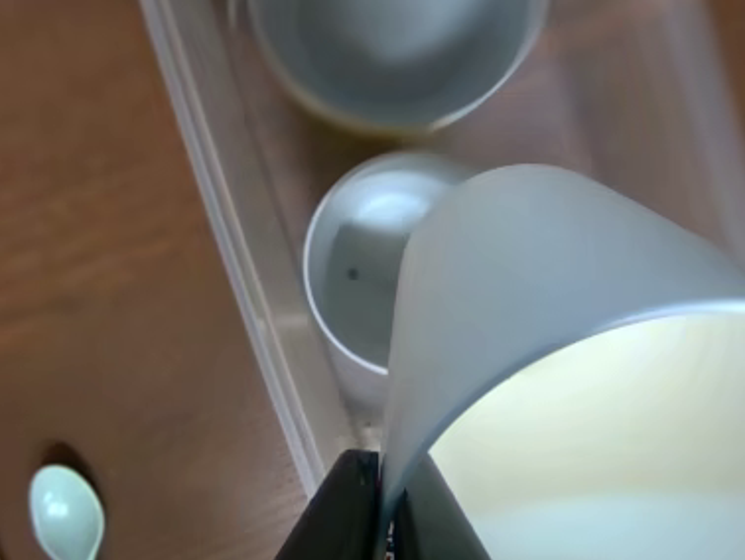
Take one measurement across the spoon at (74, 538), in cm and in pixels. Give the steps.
Real size ≈ 3.4 cm
Edges: (36, 538), (101, 538)
Size in pixels = 101 - 36 = 65 px
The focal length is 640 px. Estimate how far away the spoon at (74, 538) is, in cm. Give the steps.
Depth = focal length * real size / size in pixels = 640 * 3.4 / 65 = 33.5 cm
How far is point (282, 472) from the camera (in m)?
0.32
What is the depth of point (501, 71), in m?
0.26
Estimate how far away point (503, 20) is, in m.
0.27
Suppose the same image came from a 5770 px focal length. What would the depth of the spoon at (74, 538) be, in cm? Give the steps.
Depth = focal length * real size / size in pixels = 5770 * 3.4 / 65 = 301.8 cm
